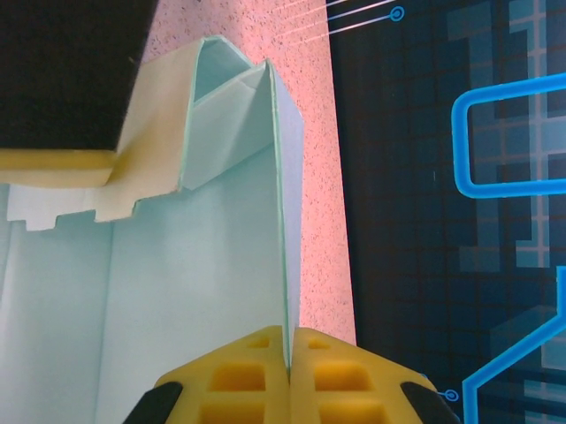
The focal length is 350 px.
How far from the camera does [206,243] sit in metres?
0.142

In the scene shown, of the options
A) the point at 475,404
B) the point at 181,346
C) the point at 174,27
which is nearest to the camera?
the point at 181,346

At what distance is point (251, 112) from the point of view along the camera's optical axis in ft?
0.363

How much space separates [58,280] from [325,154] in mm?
332

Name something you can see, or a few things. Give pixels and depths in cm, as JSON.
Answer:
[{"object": "paper box", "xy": [203, 291], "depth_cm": 14.1}]

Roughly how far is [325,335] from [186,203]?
3.49 inches

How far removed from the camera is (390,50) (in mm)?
450

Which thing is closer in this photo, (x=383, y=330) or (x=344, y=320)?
(x=344, y=320)

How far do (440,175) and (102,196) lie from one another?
0.439m

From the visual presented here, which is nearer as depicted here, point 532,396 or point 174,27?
point 174,27

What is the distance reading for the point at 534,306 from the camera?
42.3 centimetres

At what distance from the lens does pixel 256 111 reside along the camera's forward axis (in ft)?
0.362

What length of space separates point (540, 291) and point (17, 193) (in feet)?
1.688

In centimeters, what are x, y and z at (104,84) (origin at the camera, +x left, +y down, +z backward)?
(2.8, -2.1, -5.4)

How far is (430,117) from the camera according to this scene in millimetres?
442

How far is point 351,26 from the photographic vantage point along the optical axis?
466 mm

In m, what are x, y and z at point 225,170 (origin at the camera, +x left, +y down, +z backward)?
(0.023, -0.018, -0.136)

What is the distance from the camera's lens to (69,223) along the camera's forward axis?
15.1 cm
